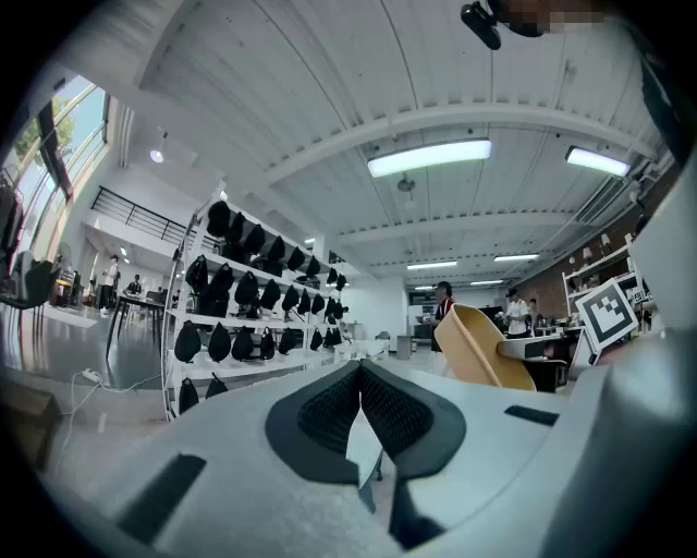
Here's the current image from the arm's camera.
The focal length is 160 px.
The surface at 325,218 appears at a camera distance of 290 cm.
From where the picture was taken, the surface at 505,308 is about 470 cm away.
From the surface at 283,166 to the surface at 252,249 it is 121 cm.
